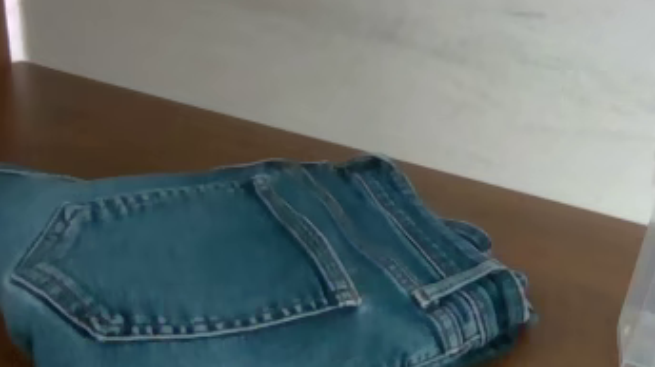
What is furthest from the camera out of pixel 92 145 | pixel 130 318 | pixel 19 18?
pixel 19 18

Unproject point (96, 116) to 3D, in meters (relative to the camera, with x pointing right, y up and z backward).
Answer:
(-0.217, 0.062, -0.648)

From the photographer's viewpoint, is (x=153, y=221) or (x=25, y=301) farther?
(x=153, y=221)

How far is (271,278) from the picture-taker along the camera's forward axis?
335 mm

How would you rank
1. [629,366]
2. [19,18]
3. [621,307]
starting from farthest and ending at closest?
[19,18]
[621,307]
[629,366]

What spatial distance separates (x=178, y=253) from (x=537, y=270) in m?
0.281

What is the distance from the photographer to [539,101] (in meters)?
0.570

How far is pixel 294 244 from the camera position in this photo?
36.3 centimetres

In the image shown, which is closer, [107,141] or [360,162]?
[360,162]

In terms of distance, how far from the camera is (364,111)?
0.639 meters

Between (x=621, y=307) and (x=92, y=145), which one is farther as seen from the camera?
(x=92, y=145)

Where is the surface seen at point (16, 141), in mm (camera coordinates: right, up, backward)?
(-259, 33, -583)

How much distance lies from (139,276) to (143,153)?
287mm

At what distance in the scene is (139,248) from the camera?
1.124ft

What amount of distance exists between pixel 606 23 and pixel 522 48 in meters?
0.077

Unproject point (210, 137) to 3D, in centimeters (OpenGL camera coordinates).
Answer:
(-10.9, 4.3, -63.4)

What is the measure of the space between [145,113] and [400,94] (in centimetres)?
25.9

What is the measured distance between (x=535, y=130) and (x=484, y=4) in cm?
12.7

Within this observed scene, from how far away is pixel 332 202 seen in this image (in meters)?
0.427

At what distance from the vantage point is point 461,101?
1.962 feet

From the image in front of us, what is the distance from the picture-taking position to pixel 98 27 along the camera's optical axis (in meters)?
0.713

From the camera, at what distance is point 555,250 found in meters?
0.508

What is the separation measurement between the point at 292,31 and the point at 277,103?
0.253 ft
